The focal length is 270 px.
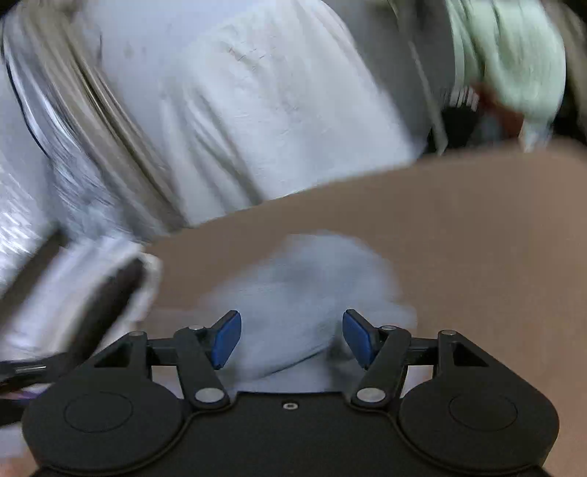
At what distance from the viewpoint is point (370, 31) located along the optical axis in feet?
2.109

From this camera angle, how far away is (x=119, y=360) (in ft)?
0.253

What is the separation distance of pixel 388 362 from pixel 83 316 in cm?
58.6

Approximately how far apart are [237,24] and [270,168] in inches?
21.50

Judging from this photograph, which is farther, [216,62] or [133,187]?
[133,187]

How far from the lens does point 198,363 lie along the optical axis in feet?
0.244

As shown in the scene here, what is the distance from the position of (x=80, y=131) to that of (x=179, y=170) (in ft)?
2.333

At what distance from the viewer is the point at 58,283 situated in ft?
1.343

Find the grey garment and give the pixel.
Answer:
[308, 279]

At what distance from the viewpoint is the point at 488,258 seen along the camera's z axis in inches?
11.32

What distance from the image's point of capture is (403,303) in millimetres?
301

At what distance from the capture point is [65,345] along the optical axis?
390 millimetres

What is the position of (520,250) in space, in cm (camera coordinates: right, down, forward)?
(29.7, -1.1, 26.5)

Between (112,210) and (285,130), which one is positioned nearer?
(285,130)

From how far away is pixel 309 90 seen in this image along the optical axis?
708mm

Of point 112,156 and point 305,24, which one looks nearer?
point 305,24

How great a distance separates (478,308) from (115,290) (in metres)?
0.651

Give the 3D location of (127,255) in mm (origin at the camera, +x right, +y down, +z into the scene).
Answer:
(-374, -9, 566)
